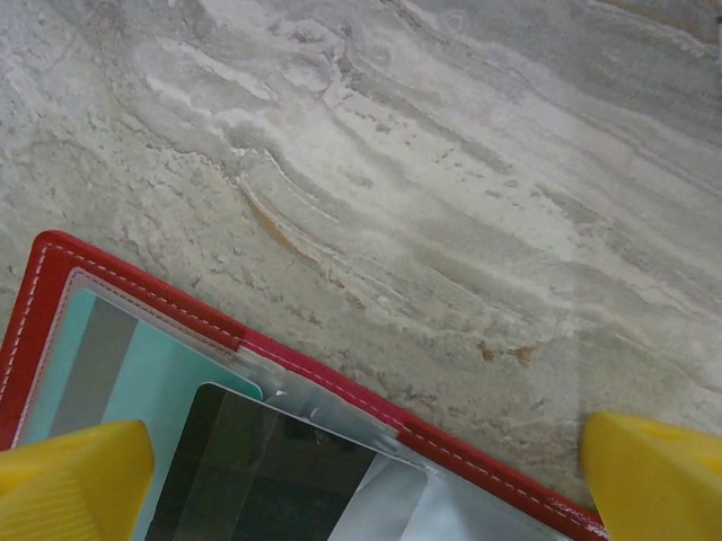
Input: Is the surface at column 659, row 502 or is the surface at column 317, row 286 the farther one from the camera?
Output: surface at column 317, row 286
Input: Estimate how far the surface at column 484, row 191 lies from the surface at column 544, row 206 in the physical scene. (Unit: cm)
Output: 1.3
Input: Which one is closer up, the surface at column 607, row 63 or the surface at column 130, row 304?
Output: surface at column 607, row 63
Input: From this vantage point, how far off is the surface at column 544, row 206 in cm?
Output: 9.2
